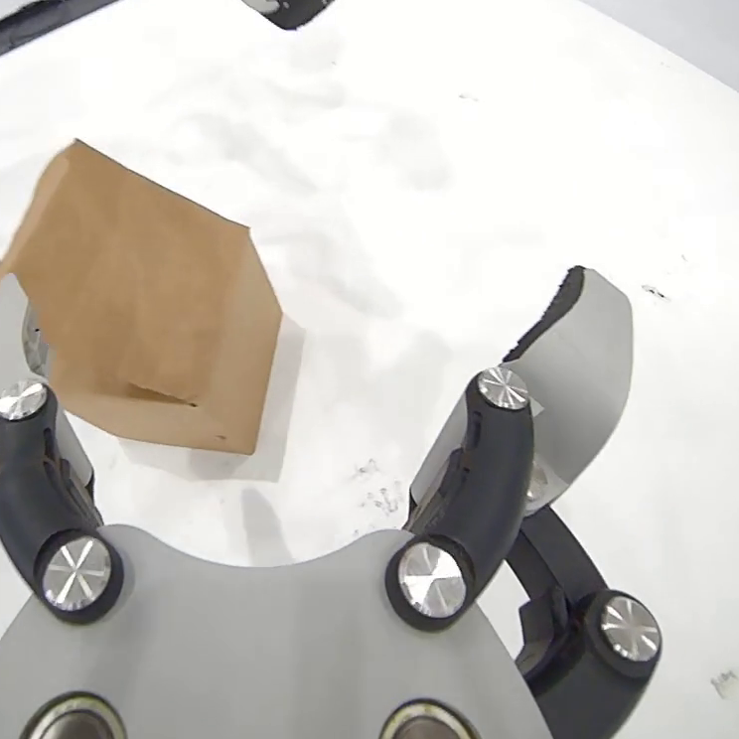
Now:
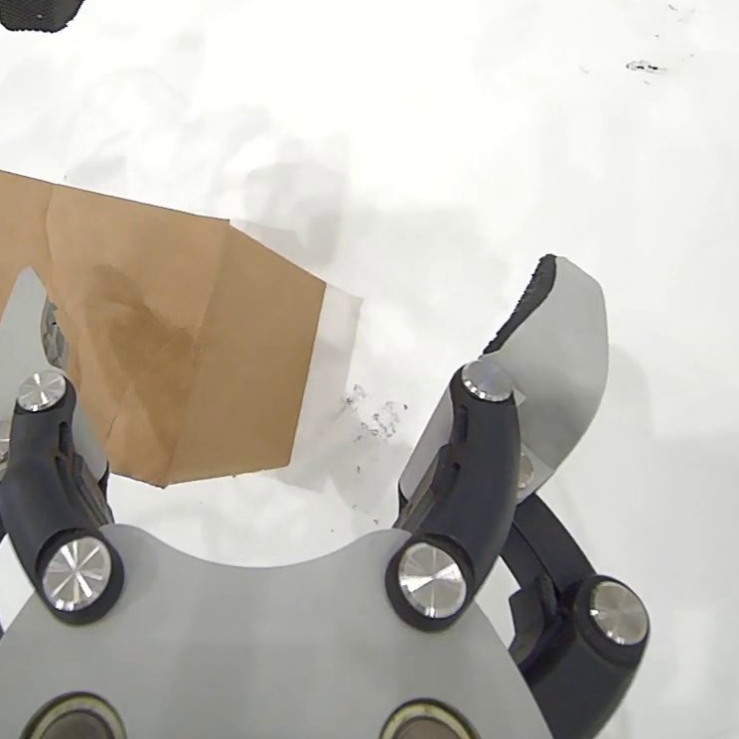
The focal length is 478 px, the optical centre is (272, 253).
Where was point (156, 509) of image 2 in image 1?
[134, 517]
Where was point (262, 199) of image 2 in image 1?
[323, 273]
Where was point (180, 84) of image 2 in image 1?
[272, 150]
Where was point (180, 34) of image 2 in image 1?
[284, 109]
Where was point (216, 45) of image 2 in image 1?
[314, 132]
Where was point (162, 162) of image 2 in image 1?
[235, 206]
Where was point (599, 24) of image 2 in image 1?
[629, 247]
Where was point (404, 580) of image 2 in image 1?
on the gripper
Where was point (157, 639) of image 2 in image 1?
on the gripper
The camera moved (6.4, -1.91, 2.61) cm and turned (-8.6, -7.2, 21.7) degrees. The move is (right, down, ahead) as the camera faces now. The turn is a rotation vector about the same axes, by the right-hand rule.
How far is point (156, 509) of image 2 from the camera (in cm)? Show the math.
Match in image 1: (134, 517)
Lens distortion: small
With the camera's turn undone = (134, 517) rotated by (8.6, 7.2, -21.7) degrees = (288, 446)
Disparity in x = 288 - 156 = 132 px
Pixels from centre = 288 - 272 = 16 px
Depth = (focal length × move right - pixels from centre × move ahead) / disparity = (478 × 6.4 - 16 × 2.61) / 132 = (3059.2 - 41.76) / 132 = 3017.44 / 132 = 22.9 cm
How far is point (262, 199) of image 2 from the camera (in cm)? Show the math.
Match in image 1: (323, 273)
Lens distortion: small
With the camera's turn undone = (323, 273) rotated by (8.6, 7.2, -21.7) degrees = (374, 170)
Disparity in x = 374 - 262 = 112 px
Pixels from centre = 374 - 272 = 102 px
Depth = (focal length × move right - pixels from centre × move ahead) / disparity = (478 × 6.4 - 102 × 2.61) / 112 = (3059.2 - 266.22) / 112 = 2792.98 / 112 = 24.9 cm
